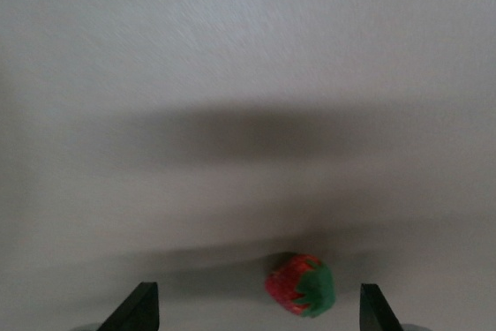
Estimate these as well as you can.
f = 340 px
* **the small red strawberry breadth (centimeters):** 3.1
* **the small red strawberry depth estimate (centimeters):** 16.8
